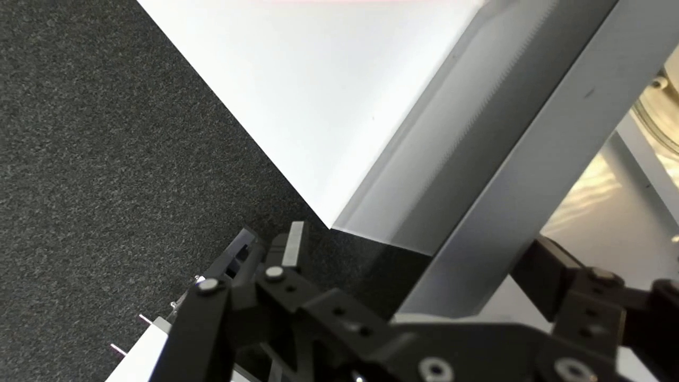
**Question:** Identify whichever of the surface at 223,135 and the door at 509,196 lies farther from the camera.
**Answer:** The surface at 223,135 sits farther back.

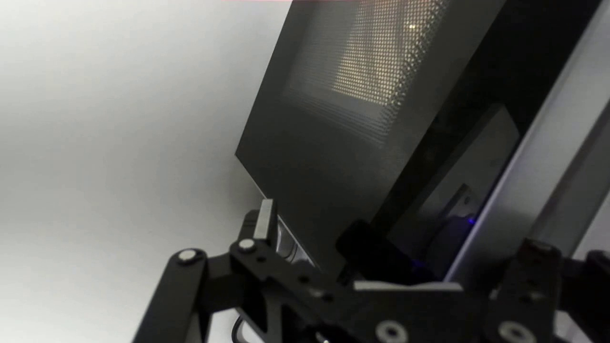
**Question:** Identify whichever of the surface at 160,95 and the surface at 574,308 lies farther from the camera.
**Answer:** The surface at 160,95 sits farther back.

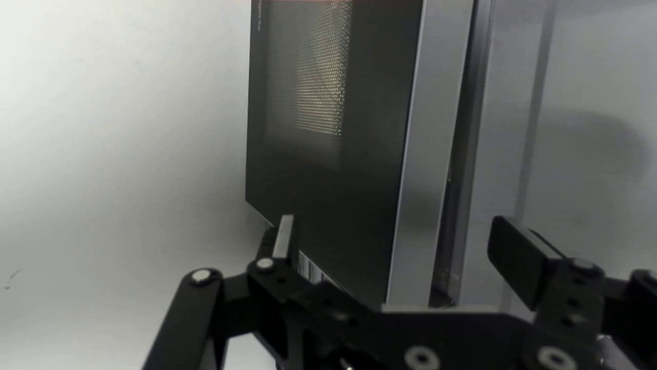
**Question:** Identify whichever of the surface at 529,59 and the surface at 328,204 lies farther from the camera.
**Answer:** The surface at 328,204 sits farther back.

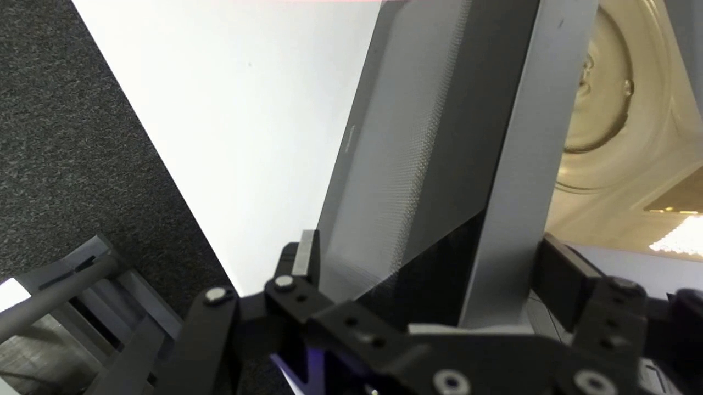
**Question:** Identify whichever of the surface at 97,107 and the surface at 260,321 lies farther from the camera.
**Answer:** The surface at 97,107 sits farther back.

